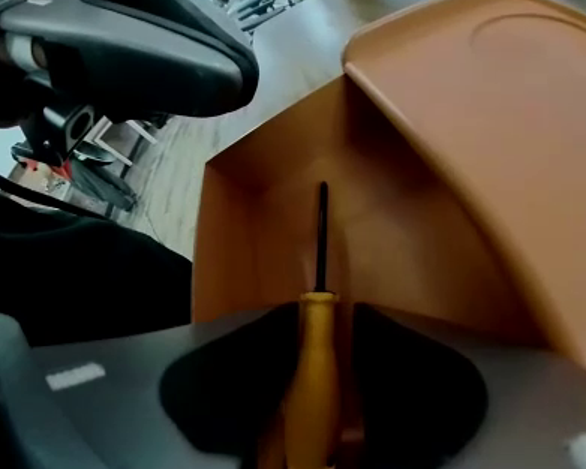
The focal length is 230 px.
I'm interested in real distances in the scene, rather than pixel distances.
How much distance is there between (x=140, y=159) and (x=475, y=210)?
13.023 ft

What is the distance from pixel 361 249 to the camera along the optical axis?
124mm

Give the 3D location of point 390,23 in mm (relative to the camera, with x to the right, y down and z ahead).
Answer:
(51, -116, 85)

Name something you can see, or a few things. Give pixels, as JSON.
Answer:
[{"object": "screwdriver", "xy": [312, 396]}, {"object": "container", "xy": [558, 164]}]

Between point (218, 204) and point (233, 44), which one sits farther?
point (218, 204)

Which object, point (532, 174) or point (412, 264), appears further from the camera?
point (412, 264)

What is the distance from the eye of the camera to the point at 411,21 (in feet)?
0.270

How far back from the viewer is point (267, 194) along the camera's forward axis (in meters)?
0.179

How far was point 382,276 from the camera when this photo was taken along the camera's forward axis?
112 mm

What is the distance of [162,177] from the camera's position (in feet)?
7.445

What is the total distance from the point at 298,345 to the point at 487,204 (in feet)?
0.319

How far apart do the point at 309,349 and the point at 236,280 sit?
6.5 centimetres

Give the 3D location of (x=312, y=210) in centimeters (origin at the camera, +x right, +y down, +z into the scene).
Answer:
(1.3, -1.6, 15.1)

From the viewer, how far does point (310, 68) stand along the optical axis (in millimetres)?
273

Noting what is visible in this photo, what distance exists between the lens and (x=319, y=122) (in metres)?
0.140

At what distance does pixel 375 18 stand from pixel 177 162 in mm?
2406

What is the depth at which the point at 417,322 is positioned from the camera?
7.7 cm

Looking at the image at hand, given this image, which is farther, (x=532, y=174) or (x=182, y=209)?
(x=182, y=209)
